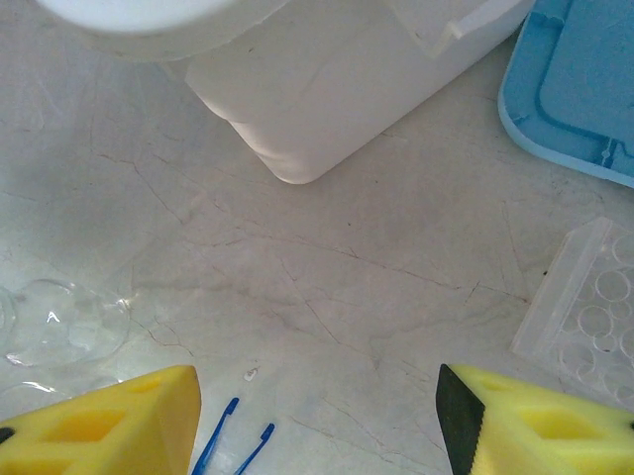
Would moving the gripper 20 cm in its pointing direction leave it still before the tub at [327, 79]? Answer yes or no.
no
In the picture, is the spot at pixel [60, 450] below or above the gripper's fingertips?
below
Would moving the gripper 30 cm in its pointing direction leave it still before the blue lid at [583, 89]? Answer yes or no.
no
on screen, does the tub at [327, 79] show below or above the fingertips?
above
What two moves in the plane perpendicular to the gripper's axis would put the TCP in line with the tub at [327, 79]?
right 0.4 cm, up 6.2 cm
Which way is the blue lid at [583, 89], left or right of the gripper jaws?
right
